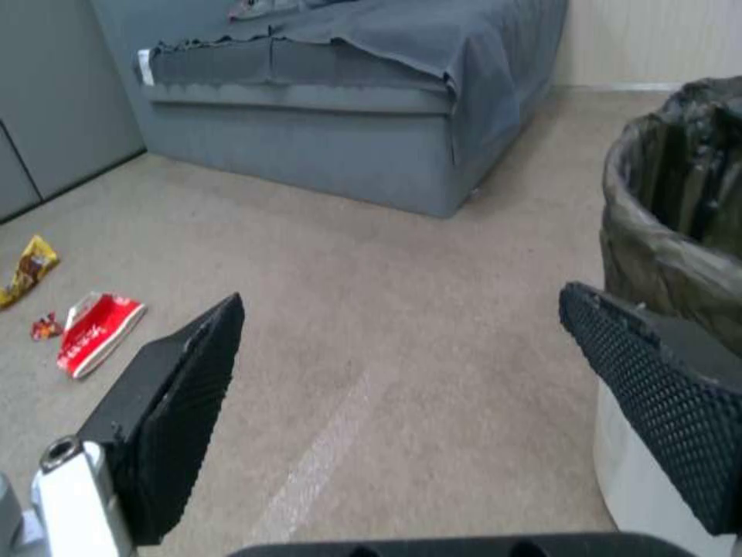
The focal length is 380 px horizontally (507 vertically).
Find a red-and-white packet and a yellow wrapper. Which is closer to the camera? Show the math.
Red-and-white packet: at (96, 332), depth ≈ 67.0 cm
Yellow wrapper: at (28, 268), depth ≈ 91.7 cm
Comparison: 67.0 < 91.7
Closer: red-and-white packet
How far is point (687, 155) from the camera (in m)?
0.341
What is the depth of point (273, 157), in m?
1.079
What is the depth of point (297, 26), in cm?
85.9
